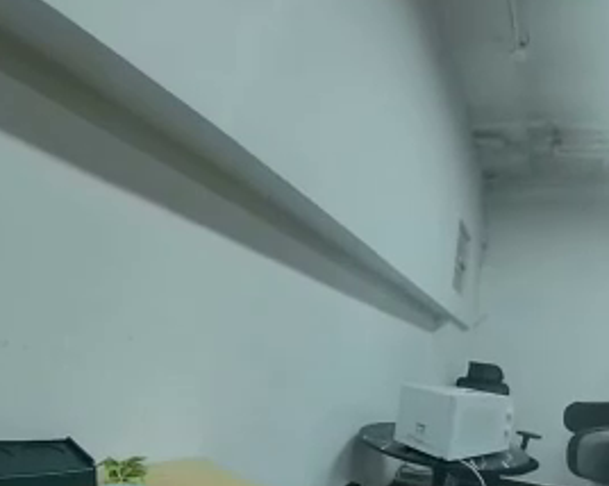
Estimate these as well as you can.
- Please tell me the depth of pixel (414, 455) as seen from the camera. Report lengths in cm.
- 106.1 cm
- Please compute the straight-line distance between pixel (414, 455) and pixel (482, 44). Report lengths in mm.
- 2408 mm
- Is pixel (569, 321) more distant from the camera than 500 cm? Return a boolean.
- false
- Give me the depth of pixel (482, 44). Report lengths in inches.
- 77.1 in
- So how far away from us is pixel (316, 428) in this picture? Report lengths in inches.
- 49.8 in
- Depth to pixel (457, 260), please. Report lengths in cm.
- 242.4 cm
